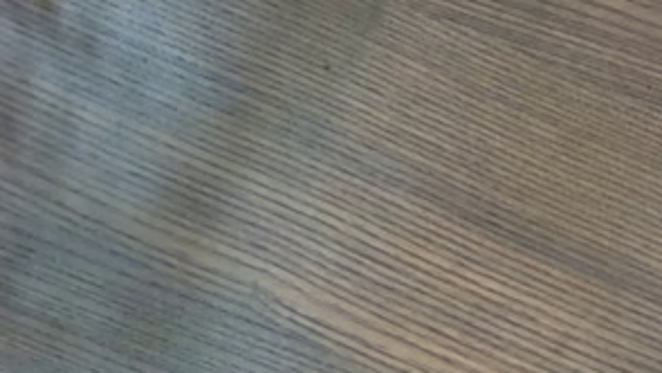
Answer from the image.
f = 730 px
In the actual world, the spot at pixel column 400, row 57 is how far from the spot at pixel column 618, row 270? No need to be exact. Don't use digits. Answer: Three inches
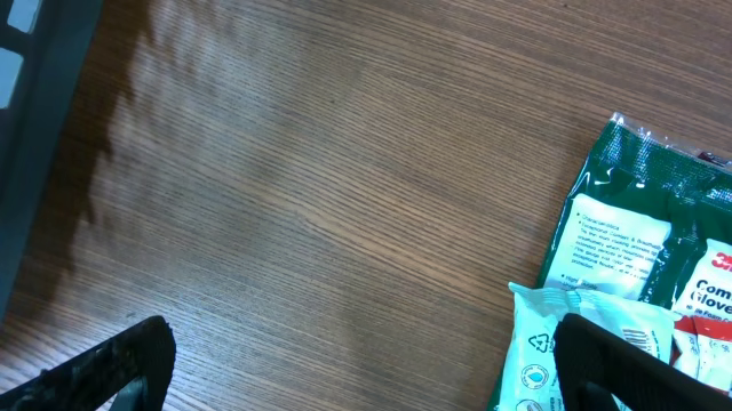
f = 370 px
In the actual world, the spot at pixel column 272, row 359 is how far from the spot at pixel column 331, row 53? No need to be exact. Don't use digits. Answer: Seven inches
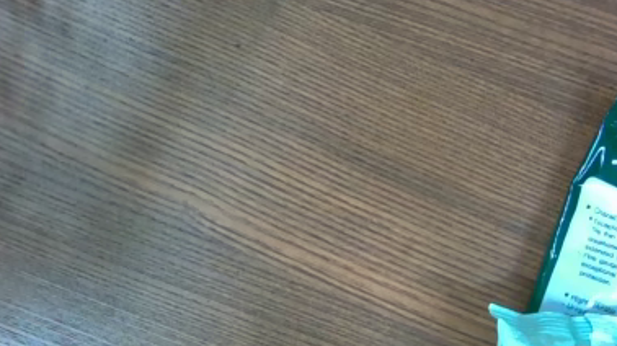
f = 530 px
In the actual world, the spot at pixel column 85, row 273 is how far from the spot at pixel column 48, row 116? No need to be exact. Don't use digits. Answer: Three inches
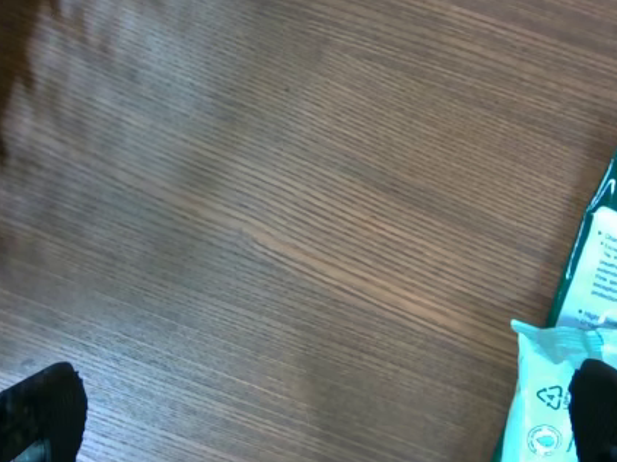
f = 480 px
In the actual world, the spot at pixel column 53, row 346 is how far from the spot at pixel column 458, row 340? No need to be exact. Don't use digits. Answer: Seven inches
